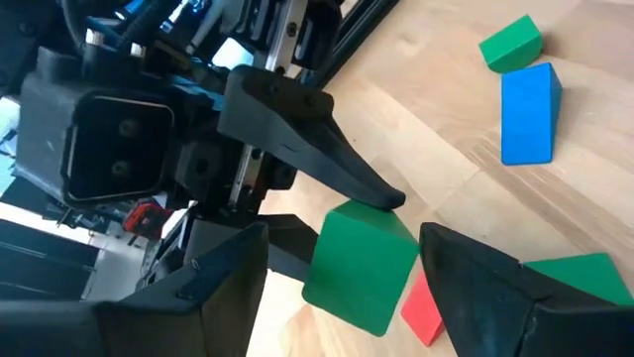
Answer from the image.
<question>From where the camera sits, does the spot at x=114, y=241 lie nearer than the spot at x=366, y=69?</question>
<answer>No.</answer>
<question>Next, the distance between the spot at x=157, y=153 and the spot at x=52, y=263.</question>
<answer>470.6 cm.</answer>
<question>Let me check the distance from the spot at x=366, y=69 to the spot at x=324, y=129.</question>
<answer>30.8 cm.</answer>
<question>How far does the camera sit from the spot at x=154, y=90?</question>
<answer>14.5 cm.</answer>
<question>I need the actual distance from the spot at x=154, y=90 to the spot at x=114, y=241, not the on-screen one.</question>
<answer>462.5 cm.</answer>
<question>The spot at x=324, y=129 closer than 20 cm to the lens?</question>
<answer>Yes.</answer>
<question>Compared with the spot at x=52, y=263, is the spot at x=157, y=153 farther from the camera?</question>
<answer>No.</answer>
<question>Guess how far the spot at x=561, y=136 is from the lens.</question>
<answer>20.5 cm.</answer>
